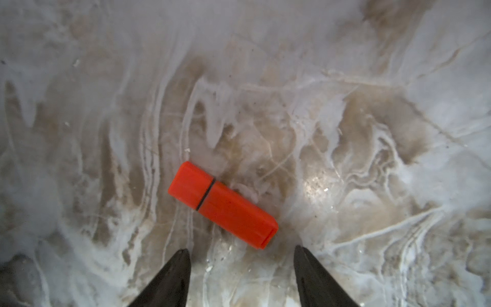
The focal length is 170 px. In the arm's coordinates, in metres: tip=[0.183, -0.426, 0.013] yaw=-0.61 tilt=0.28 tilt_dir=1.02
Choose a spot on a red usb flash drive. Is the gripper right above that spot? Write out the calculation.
Red usb flash drive: pixel (195, 188)
Where the gripper would land: (243, 254)
Error right in the picture ≈ -0.023 m
Error up in the picture ≈ 0.039 m
Picture right, in the arm's axes = (cos(yaw), sin(yaw)) = (cos(-0.61), sin(-0.61)) = (0.820, -0.573)
Picture up, in the arm's axes = (-sin(yaw), cos(yaw)) = (0.573, 0.820)
Move = error right * picture right + error up * picture up = -0.023 * (0.820, -0.573) + 0.039 * (0.573, 0.820) = (0.003, 0.045) m
Goal = tip + move = (0.183, -0.426) + (0.003, 0.045) = (0.186, -0.381) m
Distance to move = sqrt(0.003^2 + 0.045^2) = 0.045 m
Lined up (within 0.02 m)? 0.045 >= 0.02, so no
